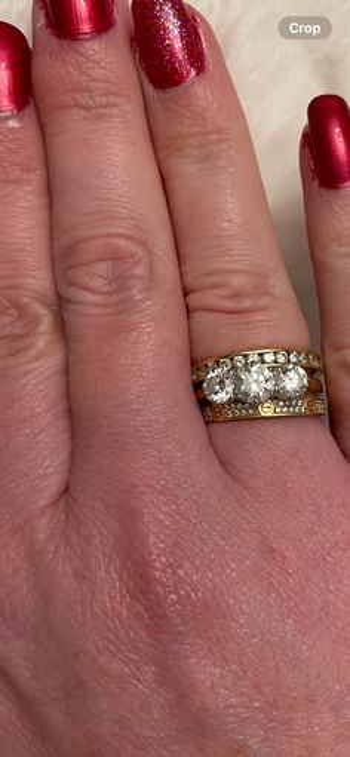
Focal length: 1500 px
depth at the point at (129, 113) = 25.6 cm
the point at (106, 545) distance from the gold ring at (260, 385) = 3.6 cm
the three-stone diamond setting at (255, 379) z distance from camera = 24.3 cm
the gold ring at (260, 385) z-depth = 24.3 cm
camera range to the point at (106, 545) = 24.2 cm
